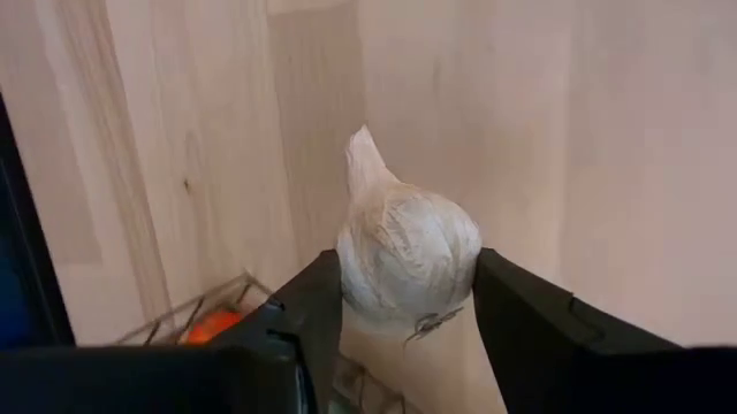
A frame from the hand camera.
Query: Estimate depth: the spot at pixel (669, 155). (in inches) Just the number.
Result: 6.5
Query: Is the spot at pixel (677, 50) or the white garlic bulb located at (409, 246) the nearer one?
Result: white garlic bulb located at (409, 246)
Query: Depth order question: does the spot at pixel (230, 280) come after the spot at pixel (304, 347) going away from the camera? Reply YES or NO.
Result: YES
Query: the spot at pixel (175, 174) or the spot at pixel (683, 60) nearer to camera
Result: spot at pixel (683, 60)
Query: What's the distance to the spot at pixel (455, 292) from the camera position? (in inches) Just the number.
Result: 3.9
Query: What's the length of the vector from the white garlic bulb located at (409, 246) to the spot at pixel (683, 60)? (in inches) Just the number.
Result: 6.0
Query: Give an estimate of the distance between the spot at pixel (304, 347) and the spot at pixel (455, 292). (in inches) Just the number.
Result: 1.9
